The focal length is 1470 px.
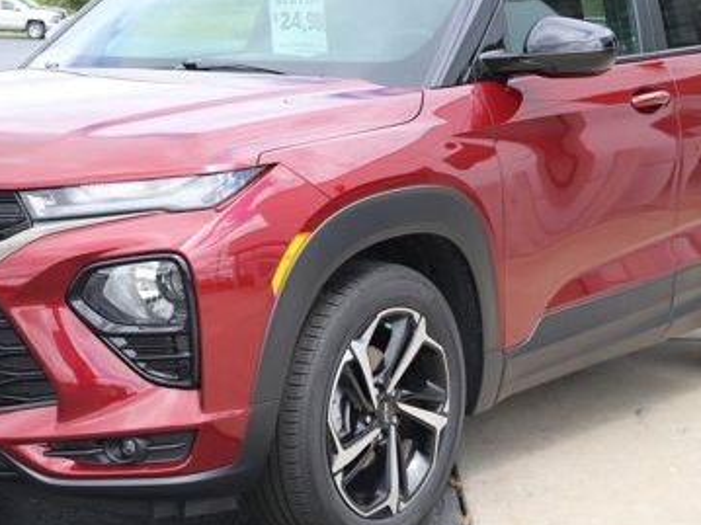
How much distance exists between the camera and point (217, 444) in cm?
352

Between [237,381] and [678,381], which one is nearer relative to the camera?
[237,381]

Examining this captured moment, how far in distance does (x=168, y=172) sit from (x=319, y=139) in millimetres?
465

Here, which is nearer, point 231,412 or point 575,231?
point 231,412

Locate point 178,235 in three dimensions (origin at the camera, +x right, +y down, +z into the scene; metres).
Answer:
(-0.40, -0.06, 3.40)

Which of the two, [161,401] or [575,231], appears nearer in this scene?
[161,401]

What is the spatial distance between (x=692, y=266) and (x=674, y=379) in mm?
985

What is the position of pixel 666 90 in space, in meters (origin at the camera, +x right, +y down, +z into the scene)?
(1.06, -0.58, 4.97)

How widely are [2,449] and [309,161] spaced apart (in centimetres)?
103

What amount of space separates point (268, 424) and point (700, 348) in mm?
3449

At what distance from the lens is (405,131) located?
13.0ft

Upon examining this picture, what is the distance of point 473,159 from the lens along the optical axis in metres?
4.14

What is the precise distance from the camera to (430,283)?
4.11 m

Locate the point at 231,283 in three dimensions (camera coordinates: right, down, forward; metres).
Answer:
(-0.28, 0.05, 3.45)

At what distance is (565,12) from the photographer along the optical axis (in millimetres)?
4762

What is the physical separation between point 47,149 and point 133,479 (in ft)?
2.67

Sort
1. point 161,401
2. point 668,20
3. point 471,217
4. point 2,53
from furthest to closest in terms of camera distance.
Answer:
point 2,53 > point 668,20 > point 471,217 > point 161,401

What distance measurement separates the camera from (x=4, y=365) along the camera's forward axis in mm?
3459

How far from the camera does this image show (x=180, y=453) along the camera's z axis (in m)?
3.50

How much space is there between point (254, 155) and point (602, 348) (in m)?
1.77

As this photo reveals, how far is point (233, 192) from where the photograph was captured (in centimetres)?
350

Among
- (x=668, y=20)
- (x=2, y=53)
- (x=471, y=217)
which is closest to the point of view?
(x=471, y=217)

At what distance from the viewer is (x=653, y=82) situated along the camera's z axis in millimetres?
4914
